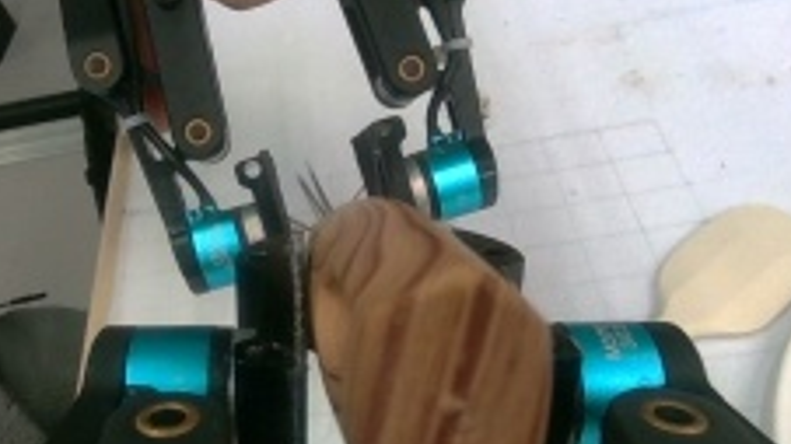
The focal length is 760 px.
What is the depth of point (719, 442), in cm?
6.5
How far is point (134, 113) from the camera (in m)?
0.15
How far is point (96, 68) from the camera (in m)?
0.14
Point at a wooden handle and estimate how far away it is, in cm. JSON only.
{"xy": [432, 333], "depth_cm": 7.3}
